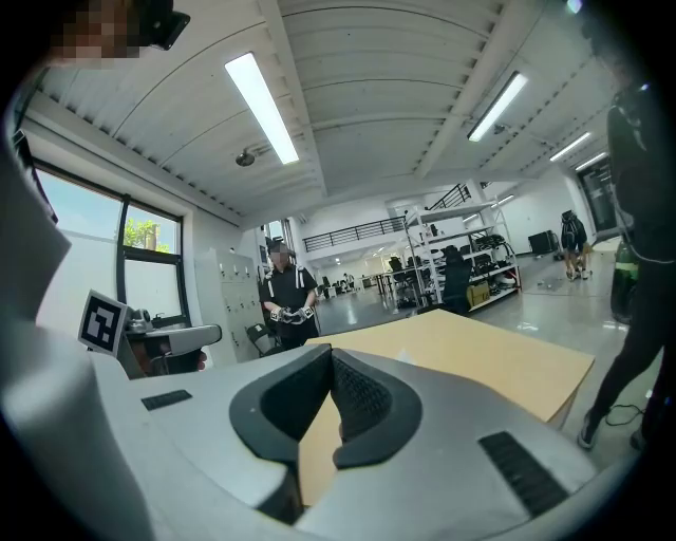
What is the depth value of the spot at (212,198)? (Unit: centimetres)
214.2 centimetres
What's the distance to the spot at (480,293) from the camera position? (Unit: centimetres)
209.7 centimetres
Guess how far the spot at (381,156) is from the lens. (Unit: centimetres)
218.0 centimetres
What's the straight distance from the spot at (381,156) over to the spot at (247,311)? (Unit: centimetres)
311.3 centimetres
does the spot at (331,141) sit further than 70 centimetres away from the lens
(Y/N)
Y
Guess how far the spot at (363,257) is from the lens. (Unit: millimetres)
5028 millimetres
